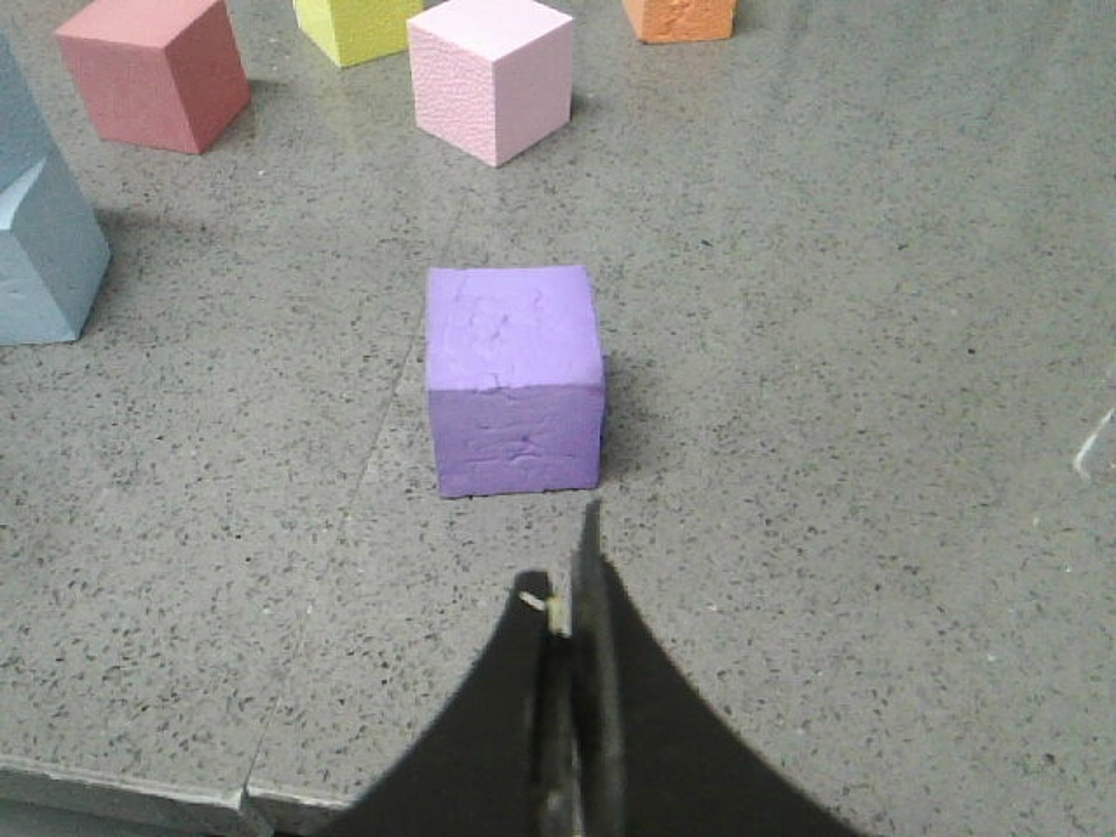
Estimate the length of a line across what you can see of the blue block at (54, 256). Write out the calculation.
Real span ≈ 7.8 cm
Opposite edges: (54, 152), (54, 340)
Span in the image = 340 − 152 = 188 px
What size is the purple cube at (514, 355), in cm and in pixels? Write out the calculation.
Real span ≈ 8.0 cm
Opposite edges: (512, 269), (518, 490)
Span in the image = √((518 − 512)² + (490 − 269)²) = 221 px
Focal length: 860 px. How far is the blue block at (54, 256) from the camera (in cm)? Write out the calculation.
Depth = focal length × real span ÷ span in the image = 860 × 7.8 ÷ 188 = 35.7 cm
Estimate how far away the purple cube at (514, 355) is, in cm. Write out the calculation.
Depth = focal length × real span ÷ span in the image = 860 × 8.0 ÷ 221 = 31.1 cm
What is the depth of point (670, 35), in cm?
54.9
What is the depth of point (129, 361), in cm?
36.0
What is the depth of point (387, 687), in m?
0.268
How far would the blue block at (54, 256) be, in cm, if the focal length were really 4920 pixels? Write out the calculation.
Depth = focal length × real span ÷ span in the image = 4920 × 7.8 ÷ 188 = 204.1 cm
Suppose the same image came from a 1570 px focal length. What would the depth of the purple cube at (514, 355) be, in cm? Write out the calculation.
Depth = focal length × real span ÷ span in the image = 1570 × 8.0 ÷ 221 = 56.8 cm
